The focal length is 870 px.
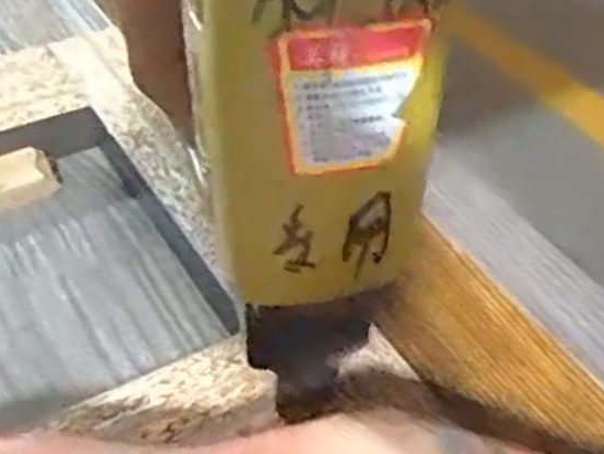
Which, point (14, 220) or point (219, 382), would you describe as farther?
point (14, 220)

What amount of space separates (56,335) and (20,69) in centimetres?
12.5

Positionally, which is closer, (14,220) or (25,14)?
(14,220)

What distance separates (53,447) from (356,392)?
0.083 m

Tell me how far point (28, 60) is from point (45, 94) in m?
0.025

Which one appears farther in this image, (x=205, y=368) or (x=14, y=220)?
(x=14, y=220)

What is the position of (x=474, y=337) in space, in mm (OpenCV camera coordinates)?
(49, 32, 250)

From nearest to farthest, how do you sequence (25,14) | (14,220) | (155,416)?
(155,416), (14,220), (25,14)

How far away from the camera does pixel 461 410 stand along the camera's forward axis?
0.771ft

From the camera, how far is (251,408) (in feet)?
0.745

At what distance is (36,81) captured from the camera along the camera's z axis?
0.341 meters

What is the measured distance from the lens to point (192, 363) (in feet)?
0.780

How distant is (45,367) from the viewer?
26.5cm

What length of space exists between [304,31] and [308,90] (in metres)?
0.011

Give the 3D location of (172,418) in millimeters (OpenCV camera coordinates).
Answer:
(-33, 49, 224)

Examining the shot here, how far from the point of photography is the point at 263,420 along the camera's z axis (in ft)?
0.739

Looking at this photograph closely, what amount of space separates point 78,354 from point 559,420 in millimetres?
143

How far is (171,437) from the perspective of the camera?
0.727 feet

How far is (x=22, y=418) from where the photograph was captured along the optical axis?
9.77 inches

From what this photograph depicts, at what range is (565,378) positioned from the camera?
0.243m

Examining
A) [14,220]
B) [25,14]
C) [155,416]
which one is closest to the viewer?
[155,416]

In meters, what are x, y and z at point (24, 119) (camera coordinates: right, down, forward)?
(-0.102, -0.039, 0.321)

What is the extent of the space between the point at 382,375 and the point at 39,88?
0.609 ft
